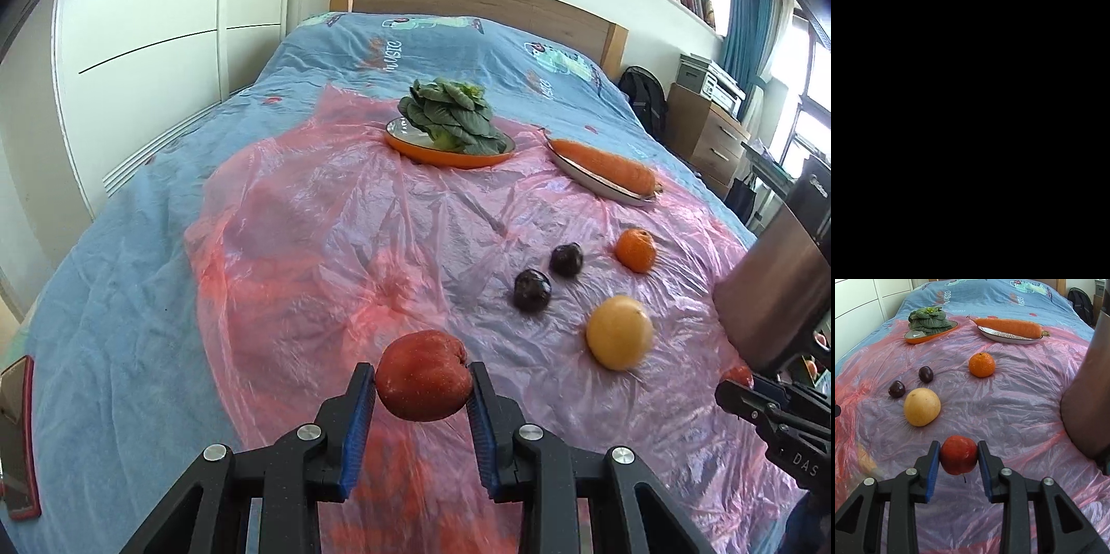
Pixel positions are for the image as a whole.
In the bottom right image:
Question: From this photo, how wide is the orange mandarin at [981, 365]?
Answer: 4.5 cm

